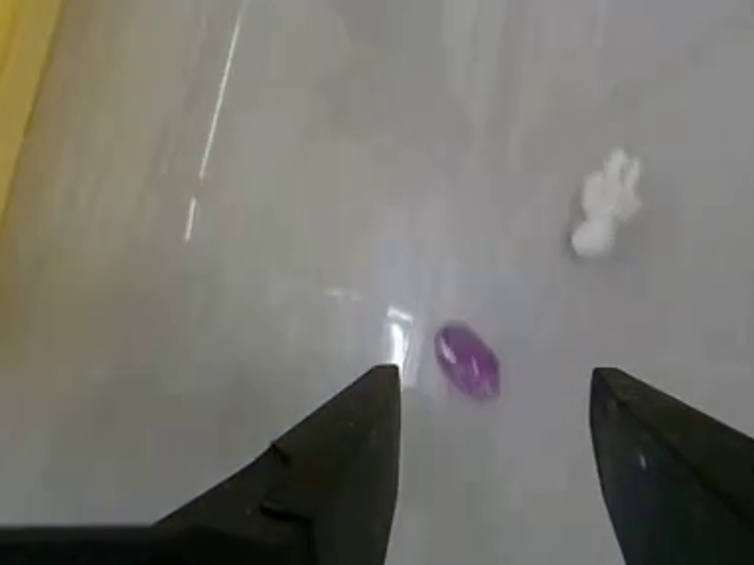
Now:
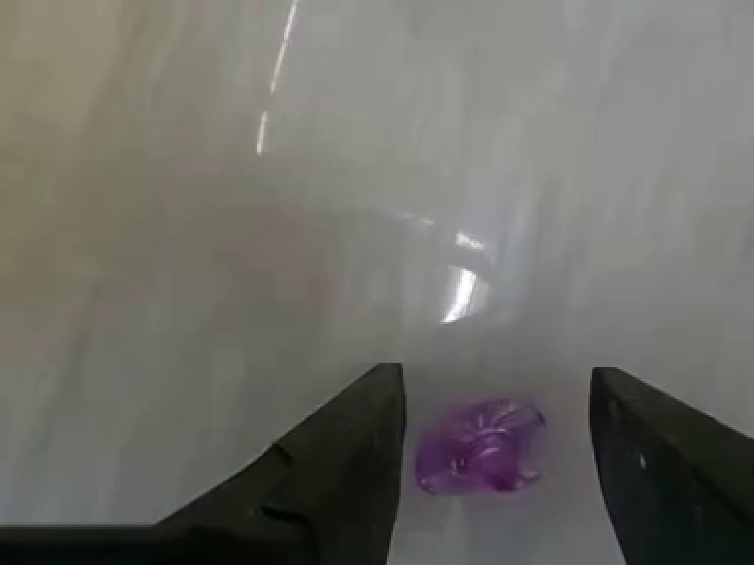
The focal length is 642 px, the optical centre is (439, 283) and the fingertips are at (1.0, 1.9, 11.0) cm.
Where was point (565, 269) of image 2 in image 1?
[443, 305]
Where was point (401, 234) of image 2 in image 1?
[339, 297]
